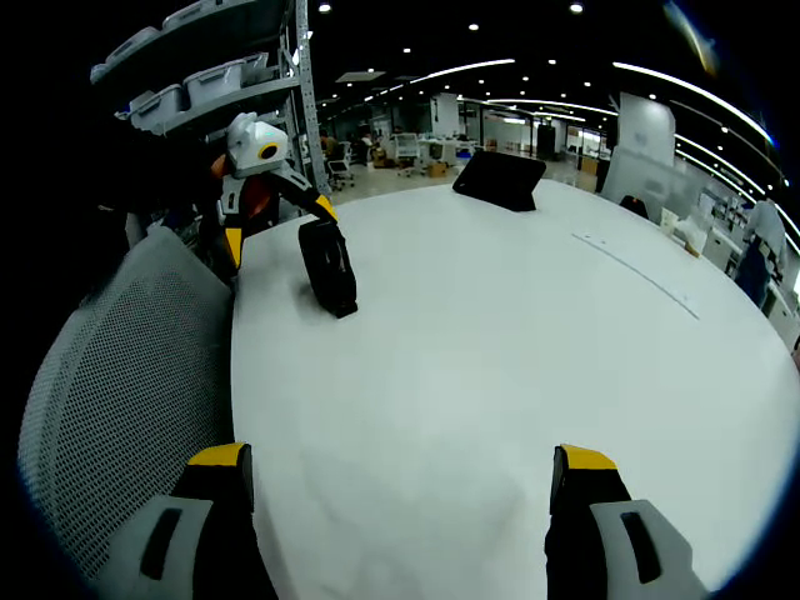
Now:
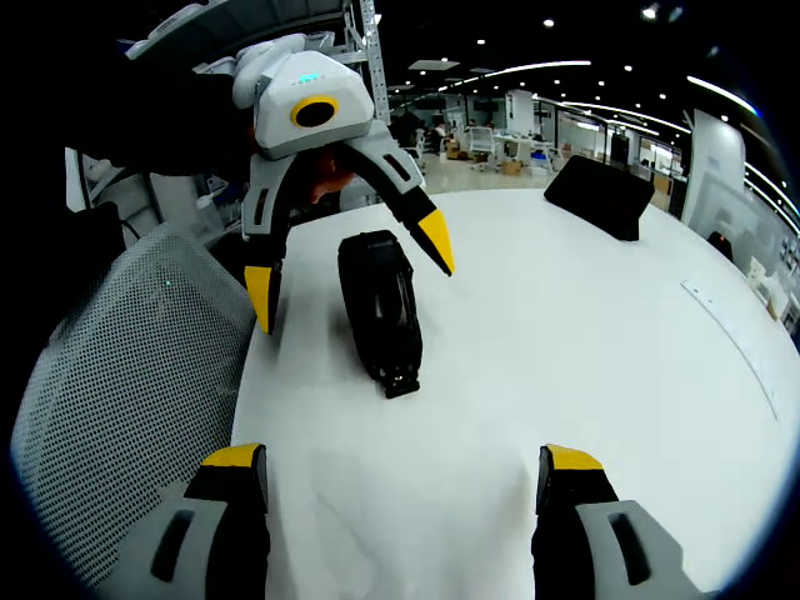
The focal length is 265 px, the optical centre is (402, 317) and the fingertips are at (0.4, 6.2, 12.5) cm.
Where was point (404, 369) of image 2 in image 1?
[348, 300]
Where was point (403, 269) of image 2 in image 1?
[339, 238]
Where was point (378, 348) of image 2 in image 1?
[331, 287]
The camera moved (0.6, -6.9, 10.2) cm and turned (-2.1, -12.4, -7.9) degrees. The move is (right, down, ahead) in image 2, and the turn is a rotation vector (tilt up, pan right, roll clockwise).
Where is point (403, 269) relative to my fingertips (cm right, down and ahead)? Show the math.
Match in image 1: (339, 238)
Lens distortion: too large to triangulate
Depth ≈ 16.3 cm
Right of the camera = (x - centre x) · depth / focal length = (403 - 402) · 16.3 / 265 = 0.1 cm
Down from the camera = (y - centre y) · depth / focal length = (269 - 317) · 16.3 / 265 = -3.0 cm
Offset = (right, down, depth) - fingertips = (0.1, -3.0, 16.3) - (0.4, 6.2, 12.5) = (-0.3, -9.2, 3.8) cm
Between the fingers? no
